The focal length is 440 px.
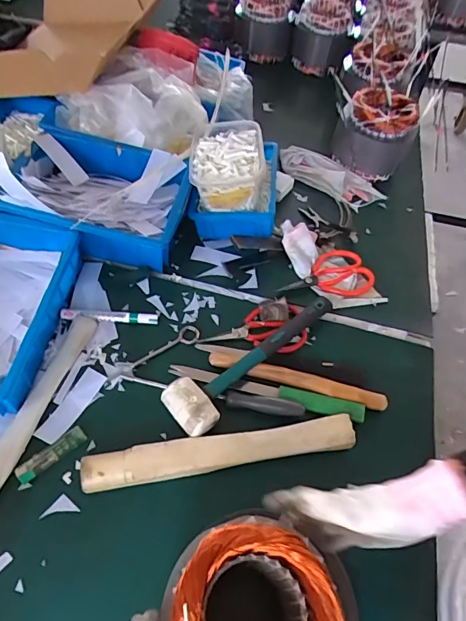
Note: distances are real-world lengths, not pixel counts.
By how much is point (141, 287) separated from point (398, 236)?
0.483 meters

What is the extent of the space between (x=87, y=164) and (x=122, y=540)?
22.90 inches

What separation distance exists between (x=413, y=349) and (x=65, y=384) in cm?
50.9

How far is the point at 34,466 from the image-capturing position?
524 millimetres

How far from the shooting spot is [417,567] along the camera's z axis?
52.2 cm

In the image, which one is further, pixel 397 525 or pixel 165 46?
pixel 165 46

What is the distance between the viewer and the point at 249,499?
53.1 centimetres

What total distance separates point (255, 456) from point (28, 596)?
0.280m

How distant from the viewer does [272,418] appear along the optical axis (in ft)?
1.914

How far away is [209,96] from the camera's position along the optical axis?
79.9cm

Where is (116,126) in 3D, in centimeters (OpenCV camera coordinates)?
(-19.7, -31.3, 75.0)

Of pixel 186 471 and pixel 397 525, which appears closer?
pixel 397 525

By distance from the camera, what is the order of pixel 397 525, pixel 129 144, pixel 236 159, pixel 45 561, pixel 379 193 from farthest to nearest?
1. pixel 379 193
2. pixel 129 144
3. pixel 236 159
4. pixel 45 561
5. pixel 397 525

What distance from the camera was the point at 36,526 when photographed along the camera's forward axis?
0.498m

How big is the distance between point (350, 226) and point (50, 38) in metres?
0.689

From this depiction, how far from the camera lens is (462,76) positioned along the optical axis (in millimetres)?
2075

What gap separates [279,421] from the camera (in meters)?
0.584

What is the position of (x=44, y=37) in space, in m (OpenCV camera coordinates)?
(-0.373, -0.540, 0.875)

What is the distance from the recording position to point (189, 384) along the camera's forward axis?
0.562 metres

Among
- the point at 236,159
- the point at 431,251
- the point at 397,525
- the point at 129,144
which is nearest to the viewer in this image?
the point at 397,525

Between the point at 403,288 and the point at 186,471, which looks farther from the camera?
the point at 403,288

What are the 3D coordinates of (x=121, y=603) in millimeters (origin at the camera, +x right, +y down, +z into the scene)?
(-119, 313, 472)

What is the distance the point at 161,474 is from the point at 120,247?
0.334 meters
